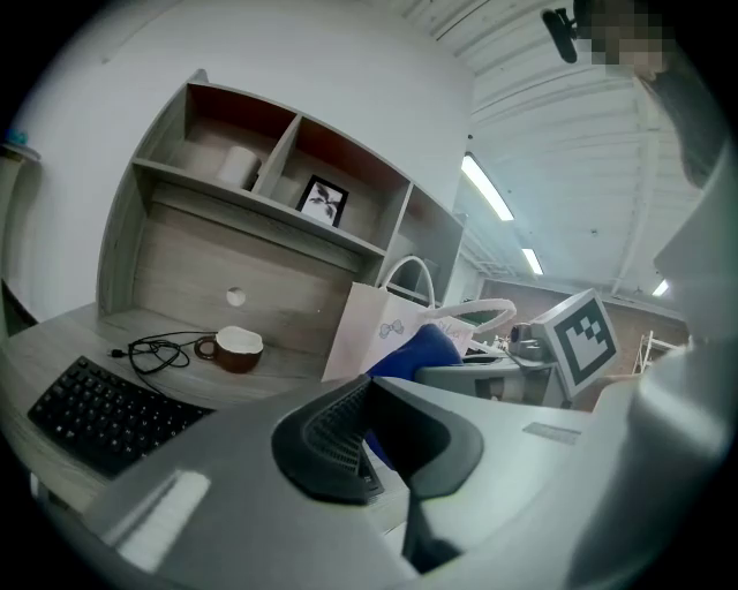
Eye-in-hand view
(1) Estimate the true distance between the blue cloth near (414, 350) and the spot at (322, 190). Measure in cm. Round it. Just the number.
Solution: 45
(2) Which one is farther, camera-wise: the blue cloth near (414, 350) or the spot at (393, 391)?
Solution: blue cloth near (414, 350)
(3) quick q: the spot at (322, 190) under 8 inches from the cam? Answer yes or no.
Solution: No.
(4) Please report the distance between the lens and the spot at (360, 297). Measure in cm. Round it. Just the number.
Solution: 33
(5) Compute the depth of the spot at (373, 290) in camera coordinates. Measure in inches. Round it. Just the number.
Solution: 12
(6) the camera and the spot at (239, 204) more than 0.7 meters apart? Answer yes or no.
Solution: No.
